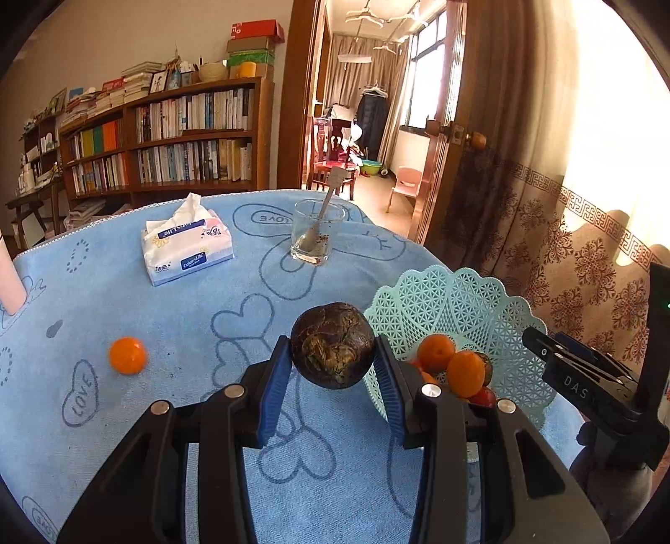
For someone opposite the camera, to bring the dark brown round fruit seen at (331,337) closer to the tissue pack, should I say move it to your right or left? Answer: Right.
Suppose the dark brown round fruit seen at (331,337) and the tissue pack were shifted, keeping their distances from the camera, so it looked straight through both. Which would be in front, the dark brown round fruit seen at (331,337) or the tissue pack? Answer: The dark brown round fruit.
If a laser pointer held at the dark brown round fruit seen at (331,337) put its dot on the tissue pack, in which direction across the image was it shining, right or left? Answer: Left.
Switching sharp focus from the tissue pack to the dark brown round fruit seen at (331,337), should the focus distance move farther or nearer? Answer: Nearer.
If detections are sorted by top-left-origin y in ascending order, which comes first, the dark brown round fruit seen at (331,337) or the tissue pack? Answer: The tissue pack.
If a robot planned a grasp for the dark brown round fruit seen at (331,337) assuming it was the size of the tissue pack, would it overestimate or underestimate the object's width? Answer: Overestimate.
